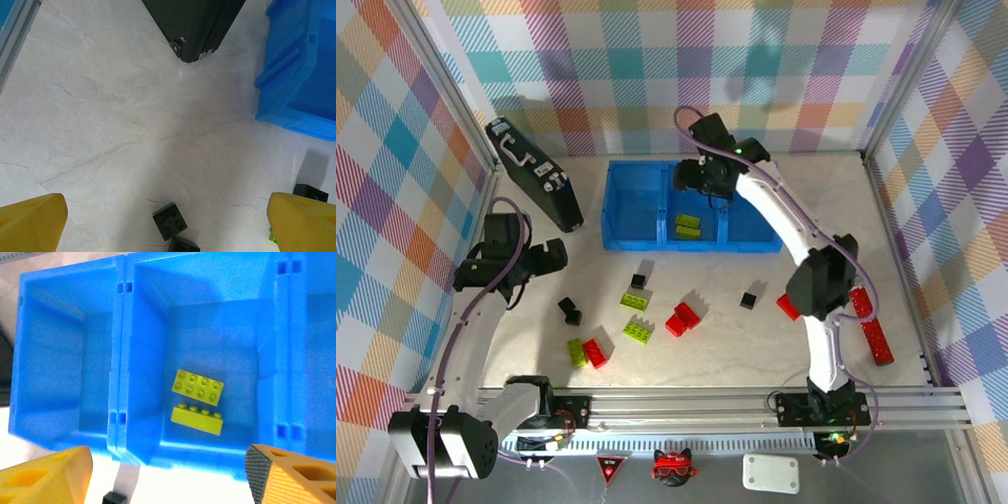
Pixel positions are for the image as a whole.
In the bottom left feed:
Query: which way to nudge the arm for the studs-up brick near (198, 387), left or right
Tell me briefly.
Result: To reach the studs-up brick near (198, 387), the hand has to go right.
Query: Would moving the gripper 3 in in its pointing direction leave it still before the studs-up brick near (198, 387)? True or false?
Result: True.
